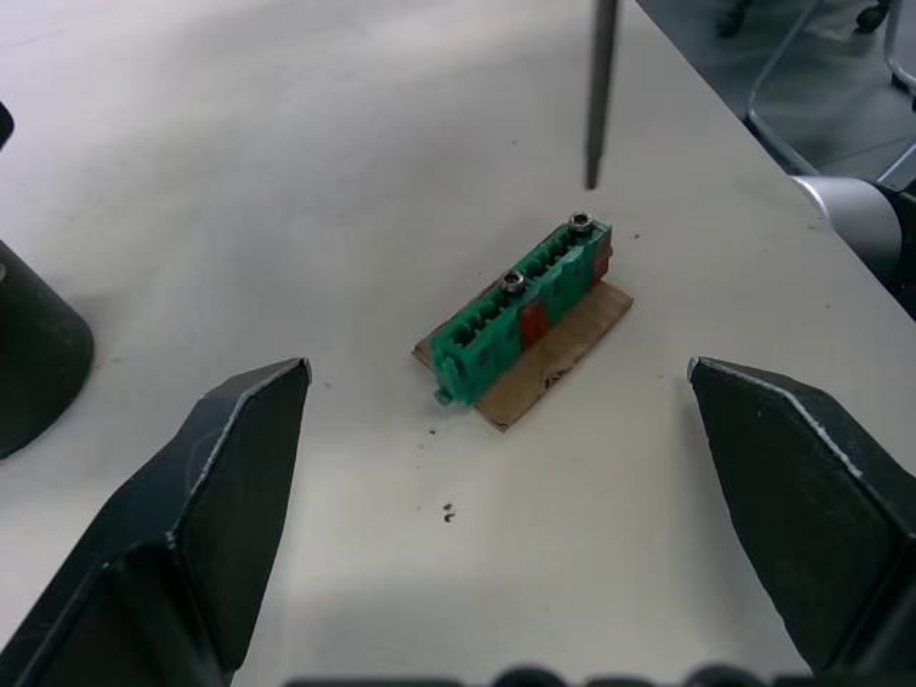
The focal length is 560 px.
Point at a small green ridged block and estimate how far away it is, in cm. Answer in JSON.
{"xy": [481, 342], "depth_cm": 10.2}
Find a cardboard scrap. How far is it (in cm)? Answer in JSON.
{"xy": [541, 365], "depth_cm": 11.5}
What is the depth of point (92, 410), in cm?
12.7
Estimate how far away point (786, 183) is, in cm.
14.0
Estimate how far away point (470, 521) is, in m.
0.100
